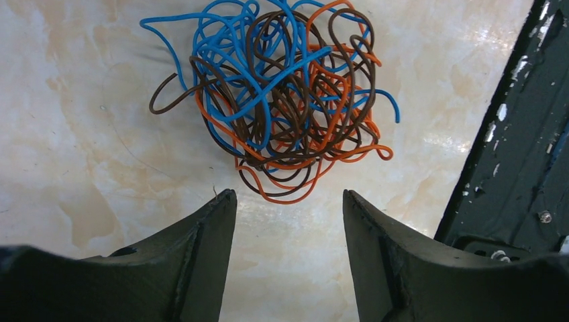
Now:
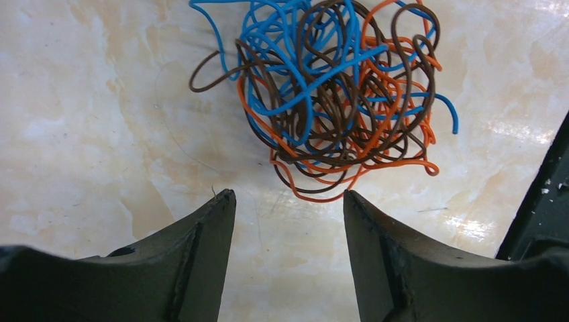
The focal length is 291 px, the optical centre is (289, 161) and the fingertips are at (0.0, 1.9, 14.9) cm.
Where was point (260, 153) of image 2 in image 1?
[211, 156]
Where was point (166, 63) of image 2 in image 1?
[115, 64]
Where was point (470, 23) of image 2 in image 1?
[402, 45]
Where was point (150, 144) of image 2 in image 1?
[95, 146]
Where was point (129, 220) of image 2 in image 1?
[68, 226]
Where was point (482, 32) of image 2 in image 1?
[412, 53]
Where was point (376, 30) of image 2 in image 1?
[317, 36]
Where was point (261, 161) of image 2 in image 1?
[213, 164]
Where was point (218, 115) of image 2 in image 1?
[169, 118]
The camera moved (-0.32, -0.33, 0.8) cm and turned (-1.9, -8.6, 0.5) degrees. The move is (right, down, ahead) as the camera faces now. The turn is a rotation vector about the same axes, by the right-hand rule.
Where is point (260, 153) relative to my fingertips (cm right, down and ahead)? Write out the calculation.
In image 1: (211, 156)
Lens distortion: small
Without the rotation = (211, 156) rotated by (1.9, 8.6, -0.5) degrees = (256, 147)
Parallax in y = 147 - 153 = -6 px, too small to triangulate
Estimated depth: about 17.7 cm
Right of the camera = (x - centre x) * depth / focal length = (260 - 289) * 17.7 / 291 = -1.8 cm
Down from the camera = (y - centre y) * depth / focal length = (153 - 161) * 17.7 / 291 = -0.5 cm
From the fingertips = (right, down, depth) - fingertips = (-1.8, -0.5, 17.7) - (0.0, 1.9, 14.9) = (-1.8, -2.4, 2.8) cm
Is that point where the fingertips would close? no
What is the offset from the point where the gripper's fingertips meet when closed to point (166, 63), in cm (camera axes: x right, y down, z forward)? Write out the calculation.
In image 1: (115, 64)
Lens distortion: small
Without the rotation = (115, 64) rotated by (1.9, 8.6, -0.5) degrees = (167, 62)
Parallax in x = 167 - 166 = 1 px, too small to triangulate
Estimated depth: about 15.9 cm
Right of the camera = (x - centre x) * depth / focal length = (166 - 289) * 15.9 / 291 = -6.7 cm
Down from the camera = (y - centre y) * depth / focal length = (63 - 161) * 15.9 / 291 = -5.4 cm
From the fingertips = (right, down, depth) - fingertips = (-6.7, -5.4, 15.9) - (0.0, 1.9, 14.9) = (-6.7, -7.3, 1.0) cm
Is that point where the fingertips would close? no
